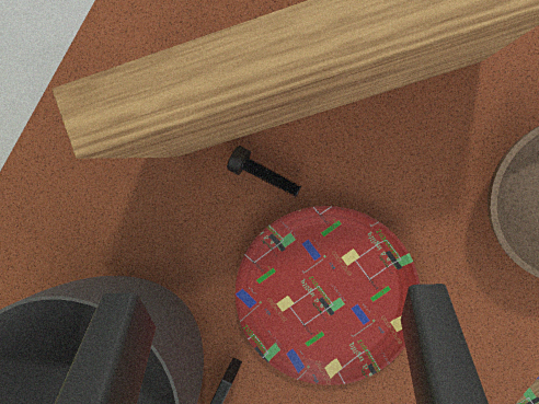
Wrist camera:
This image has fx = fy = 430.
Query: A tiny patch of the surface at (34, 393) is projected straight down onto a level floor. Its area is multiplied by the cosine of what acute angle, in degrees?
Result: 80
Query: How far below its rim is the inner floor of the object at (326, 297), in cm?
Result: 0.8
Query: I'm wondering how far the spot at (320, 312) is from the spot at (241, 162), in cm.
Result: 12.2
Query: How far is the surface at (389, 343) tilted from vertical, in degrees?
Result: 56
